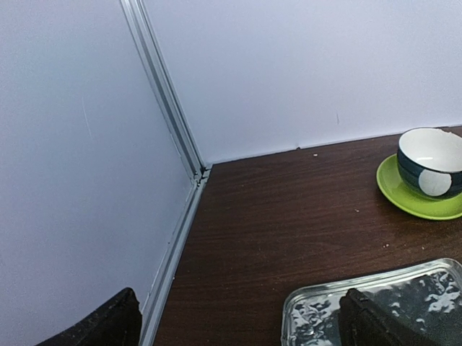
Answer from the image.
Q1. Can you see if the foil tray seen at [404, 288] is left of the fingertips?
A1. nope

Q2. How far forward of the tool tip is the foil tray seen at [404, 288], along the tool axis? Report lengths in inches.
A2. Estimated 2.4 inches.

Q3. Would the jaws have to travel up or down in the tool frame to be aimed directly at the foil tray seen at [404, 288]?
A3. Move down.

